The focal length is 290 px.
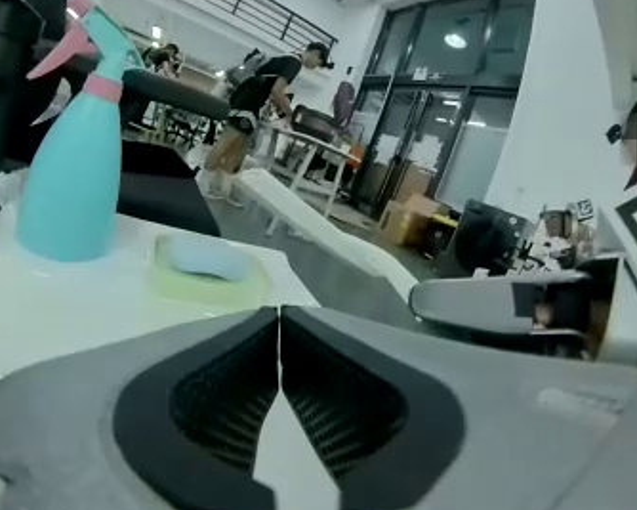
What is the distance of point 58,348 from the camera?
136 mm

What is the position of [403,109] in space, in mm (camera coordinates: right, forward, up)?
(1561, 4546, 2448)

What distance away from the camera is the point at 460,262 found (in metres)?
2.761

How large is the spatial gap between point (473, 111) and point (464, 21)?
1680mm

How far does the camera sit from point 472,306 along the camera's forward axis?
16.6cm

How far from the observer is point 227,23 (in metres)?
3.956

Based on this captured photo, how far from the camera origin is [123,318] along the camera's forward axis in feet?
0.599

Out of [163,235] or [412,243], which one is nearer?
[163,235]

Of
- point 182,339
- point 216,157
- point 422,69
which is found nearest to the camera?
point 182,339

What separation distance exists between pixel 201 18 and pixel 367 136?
12.720 feet

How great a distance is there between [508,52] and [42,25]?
16.043ft

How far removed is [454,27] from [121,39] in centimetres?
554.1

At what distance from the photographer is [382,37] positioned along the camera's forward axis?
482.6 cm

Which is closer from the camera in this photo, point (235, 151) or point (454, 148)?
point (235, 151)

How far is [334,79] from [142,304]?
6.469m

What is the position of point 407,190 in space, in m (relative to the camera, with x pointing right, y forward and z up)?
(1.420, 4.445, 0.973)

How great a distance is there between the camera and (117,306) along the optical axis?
18.7 centimetres

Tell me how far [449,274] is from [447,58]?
11.609ft

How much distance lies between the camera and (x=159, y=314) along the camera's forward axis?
20.5 cm

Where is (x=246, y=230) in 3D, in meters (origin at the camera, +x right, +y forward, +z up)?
(-0.486, 1.938, 0.158)

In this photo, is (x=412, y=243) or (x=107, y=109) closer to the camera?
(x=107, y=109)

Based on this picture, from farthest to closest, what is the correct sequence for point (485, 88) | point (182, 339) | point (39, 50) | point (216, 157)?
point (485, 88)
point (216, 157)
point (39, 50)
point (182, 339)

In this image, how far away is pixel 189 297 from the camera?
9.30 inches
